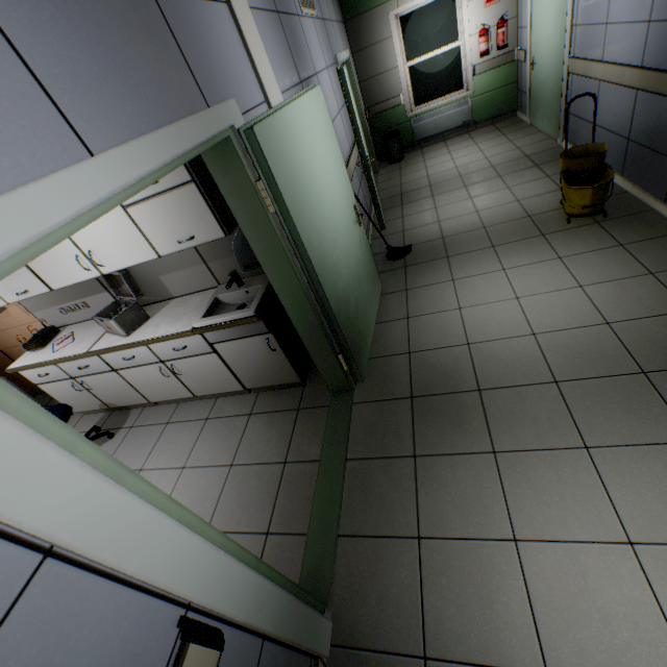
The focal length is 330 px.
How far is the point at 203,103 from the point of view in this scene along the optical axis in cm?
151

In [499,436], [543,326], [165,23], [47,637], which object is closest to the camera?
[47,637]

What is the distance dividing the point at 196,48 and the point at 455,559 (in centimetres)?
284

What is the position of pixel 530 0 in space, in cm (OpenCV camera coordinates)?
(316, -532, 533)

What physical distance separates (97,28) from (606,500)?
292 centimetres

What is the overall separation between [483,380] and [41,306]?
4.56 m

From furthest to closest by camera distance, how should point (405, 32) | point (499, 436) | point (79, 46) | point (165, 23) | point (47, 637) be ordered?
point (405, 32)
point (499, 436)
point (165, 23)
point (79, 46)
point (47, 637)

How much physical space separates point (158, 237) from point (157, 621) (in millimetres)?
2246

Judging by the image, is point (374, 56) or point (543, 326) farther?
point (374, 56)

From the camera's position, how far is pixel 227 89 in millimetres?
1736

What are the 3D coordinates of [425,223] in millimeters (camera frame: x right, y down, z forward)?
(1326, -1580, 4793)

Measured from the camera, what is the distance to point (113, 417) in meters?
3.86

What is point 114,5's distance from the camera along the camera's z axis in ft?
3.65

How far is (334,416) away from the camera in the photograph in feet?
8.99

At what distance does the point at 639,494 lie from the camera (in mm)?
1725

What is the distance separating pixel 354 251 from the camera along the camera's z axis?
121 inches

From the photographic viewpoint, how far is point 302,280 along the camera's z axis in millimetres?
2236

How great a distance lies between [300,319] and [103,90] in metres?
1.60

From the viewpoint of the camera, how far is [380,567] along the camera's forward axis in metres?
1.87

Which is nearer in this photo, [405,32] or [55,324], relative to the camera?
[55,324]

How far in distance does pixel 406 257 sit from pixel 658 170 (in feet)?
8.18

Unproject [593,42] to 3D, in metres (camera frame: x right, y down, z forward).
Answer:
(3.02, -3.38, 3.87)

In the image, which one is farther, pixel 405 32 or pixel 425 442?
pixel 405 32
